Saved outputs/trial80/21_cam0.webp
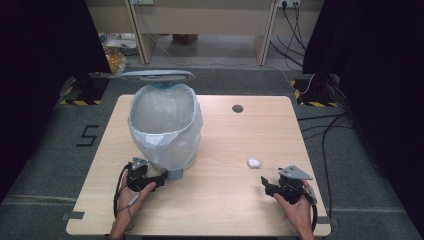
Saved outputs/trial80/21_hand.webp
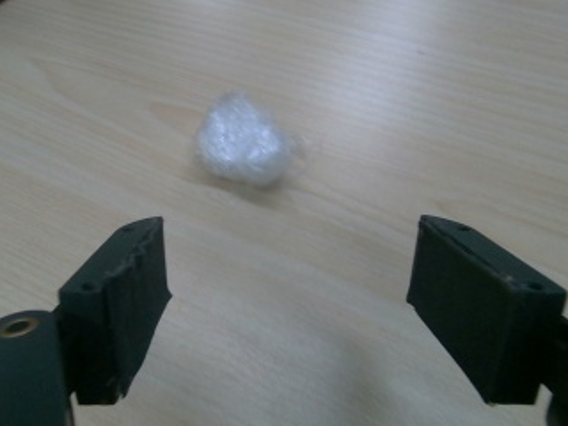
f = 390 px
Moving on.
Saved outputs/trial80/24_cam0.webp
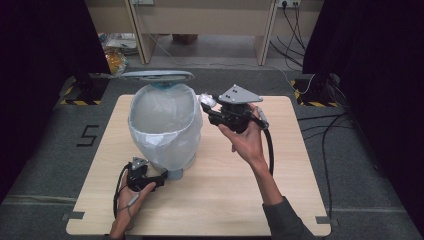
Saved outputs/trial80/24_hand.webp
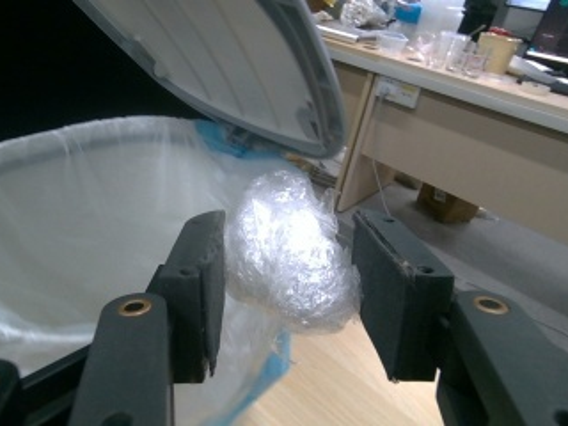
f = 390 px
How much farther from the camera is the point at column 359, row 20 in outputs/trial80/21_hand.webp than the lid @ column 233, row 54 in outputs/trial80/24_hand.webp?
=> 5.4 cm
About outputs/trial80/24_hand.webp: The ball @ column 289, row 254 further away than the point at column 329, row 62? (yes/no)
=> No
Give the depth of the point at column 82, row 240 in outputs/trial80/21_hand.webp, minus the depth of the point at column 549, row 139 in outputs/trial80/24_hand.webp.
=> -110.4 cm
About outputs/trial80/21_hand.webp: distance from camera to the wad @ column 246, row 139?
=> About 17.2 cm
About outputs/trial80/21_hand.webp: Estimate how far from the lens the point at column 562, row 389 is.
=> About 6.7 cm
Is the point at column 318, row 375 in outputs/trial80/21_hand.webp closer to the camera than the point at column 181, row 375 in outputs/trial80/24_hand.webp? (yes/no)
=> No
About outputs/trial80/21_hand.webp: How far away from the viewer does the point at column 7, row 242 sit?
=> About 14.3 cm
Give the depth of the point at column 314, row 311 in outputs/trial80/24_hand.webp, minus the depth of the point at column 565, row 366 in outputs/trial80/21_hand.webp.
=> 2.8 cm
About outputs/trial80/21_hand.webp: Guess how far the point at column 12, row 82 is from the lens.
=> About 19.8 cm
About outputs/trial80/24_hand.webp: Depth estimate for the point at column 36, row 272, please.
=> About 27.5 cm
